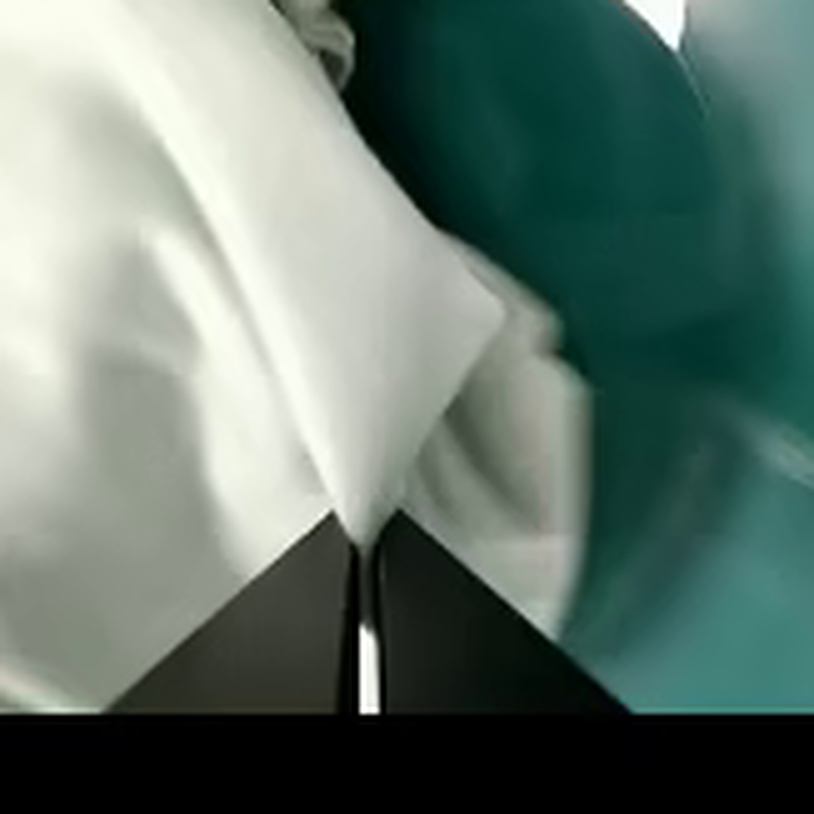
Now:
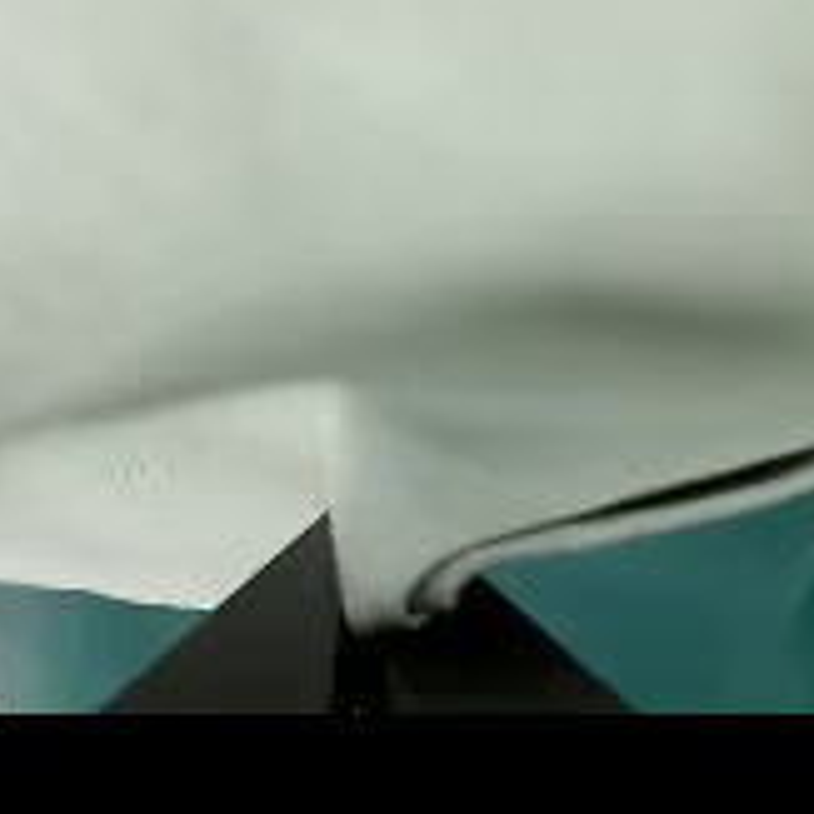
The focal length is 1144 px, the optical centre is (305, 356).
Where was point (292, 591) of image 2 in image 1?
on the gripper
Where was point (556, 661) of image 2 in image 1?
on the gripper
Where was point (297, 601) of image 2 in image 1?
on the gripper
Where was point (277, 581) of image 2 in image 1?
on the gripper
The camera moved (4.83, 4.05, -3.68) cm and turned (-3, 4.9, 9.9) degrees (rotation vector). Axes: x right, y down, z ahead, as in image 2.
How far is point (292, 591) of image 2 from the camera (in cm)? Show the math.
In image 1: it moves with the camera, so can't triangulate
Depth ≈ 13.3 cm
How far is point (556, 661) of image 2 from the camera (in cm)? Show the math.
In image 1: it moves with the camera, so can't triangulate
Depth ≈ 11.3 cm
